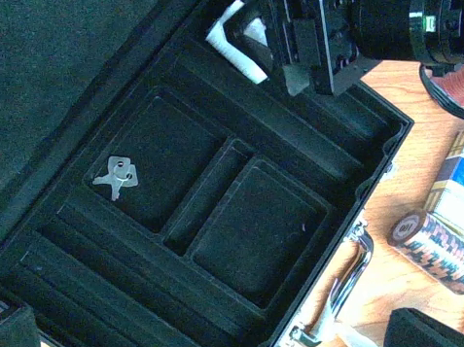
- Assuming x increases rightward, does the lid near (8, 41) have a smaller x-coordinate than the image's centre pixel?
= yes
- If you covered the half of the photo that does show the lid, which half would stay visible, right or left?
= right
